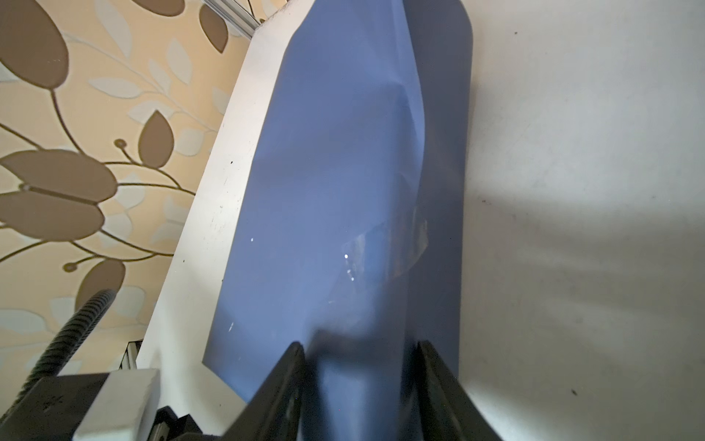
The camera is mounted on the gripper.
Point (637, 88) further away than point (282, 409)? Yes
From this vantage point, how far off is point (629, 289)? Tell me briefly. 0.099 m or so.
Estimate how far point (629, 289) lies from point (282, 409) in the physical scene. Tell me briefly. Roughly 0.134 m in a straight line.
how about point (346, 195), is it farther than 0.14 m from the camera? No
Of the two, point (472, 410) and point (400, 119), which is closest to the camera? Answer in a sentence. That would be point (472, 410).
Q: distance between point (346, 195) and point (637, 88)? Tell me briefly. roughly 0.141 m
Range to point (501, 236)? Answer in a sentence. It's roughly 0.133 m from the lens.
